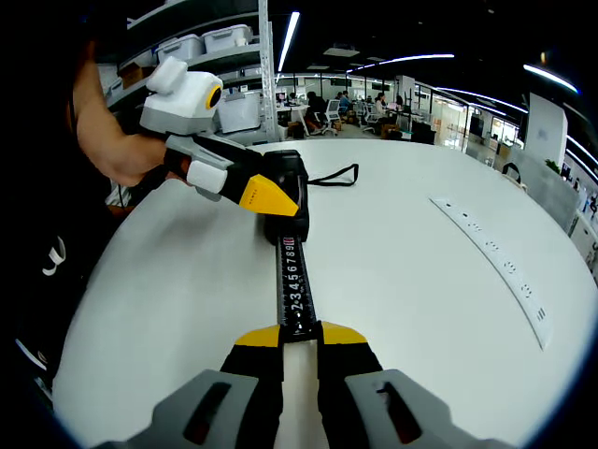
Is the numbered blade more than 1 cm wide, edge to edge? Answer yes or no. Yes.
